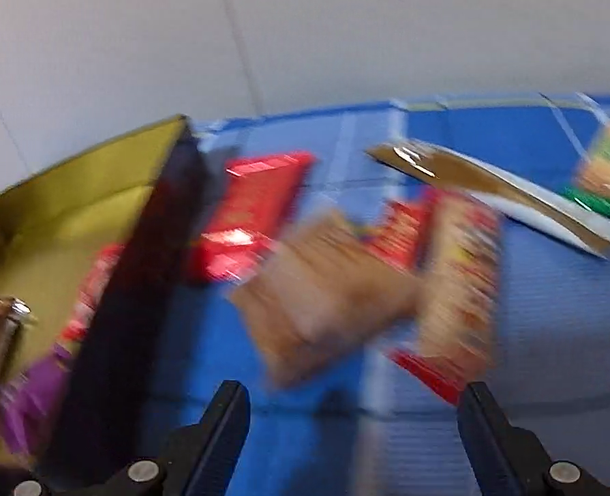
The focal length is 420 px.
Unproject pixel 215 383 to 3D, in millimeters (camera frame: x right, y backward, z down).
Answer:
(-41, -177, 59)

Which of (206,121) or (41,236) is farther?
(206,121)

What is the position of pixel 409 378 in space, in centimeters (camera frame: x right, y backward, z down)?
(4.1, -15.4, 5.1)

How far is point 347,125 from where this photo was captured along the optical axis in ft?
1.092

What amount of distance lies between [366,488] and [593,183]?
19.5 centimetres

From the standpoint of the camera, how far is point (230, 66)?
399mm

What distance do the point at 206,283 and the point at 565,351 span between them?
0.183 m

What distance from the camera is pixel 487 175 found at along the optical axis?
8.36 inches

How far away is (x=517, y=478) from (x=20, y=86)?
0.626 m

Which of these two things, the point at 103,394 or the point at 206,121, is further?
the point at 206,121

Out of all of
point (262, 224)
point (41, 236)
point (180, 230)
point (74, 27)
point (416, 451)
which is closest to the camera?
point (416, 451)

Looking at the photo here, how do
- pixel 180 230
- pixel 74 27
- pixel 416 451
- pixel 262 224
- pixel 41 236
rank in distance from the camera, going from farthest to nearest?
pixel 74 27 > pixel 41 236 > pixel 180 230 > pixel 262 224 > pixel 416 451

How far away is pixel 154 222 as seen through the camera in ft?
0.712

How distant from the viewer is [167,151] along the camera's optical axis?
0.250 m

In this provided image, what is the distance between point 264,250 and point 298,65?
0.248 meters

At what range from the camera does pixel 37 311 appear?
0.259m

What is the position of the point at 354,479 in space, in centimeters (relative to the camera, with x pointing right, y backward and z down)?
(1.6, -13.0, 8.1)

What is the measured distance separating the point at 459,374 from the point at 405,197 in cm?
13.5

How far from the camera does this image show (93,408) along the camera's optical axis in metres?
0.137

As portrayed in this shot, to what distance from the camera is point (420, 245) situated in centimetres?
18.8

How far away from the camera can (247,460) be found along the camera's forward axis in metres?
0.145

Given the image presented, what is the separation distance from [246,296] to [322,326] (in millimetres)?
50

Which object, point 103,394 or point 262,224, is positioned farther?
point 262,224
